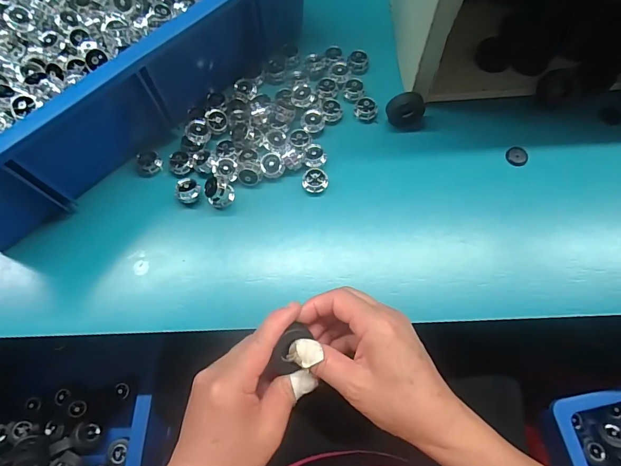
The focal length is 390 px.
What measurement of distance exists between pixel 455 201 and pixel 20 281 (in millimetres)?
424

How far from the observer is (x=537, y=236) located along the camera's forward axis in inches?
14.72

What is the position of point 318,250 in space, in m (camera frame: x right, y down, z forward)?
(0.008, 0.016, 0.368)

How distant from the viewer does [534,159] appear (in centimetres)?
40.8

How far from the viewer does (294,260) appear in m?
0.365

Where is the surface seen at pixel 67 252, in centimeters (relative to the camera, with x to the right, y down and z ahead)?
(-23.7, 1.9, 38.0)

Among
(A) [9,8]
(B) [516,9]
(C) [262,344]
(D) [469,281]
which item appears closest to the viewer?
(C) [262,344]

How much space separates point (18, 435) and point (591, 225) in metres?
0.721

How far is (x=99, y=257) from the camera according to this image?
1.236ft

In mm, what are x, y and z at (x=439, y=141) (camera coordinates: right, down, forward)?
(137, -97, 415)

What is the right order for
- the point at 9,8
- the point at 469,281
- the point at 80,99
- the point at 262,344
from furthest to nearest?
the point at 9,8 → the point at 469,281 → the point at 80,99 → the point at 262,344

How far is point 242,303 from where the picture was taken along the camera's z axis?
0.351 meters

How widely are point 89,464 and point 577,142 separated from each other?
701 millimetres

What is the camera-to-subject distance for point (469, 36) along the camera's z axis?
449 millimetres

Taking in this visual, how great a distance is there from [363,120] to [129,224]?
265 mm

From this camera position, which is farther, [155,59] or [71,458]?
[71,458]

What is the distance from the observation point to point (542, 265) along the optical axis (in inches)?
14.28

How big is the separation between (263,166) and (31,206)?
21.1 cm

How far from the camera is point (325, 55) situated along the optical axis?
1.467ft

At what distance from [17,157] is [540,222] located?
45.8 centimetres

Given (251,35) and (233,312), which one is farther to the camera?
(251,35)

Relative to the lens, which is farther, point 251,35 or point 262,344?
point 251,35

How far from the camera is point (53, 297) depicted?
1.190 ft
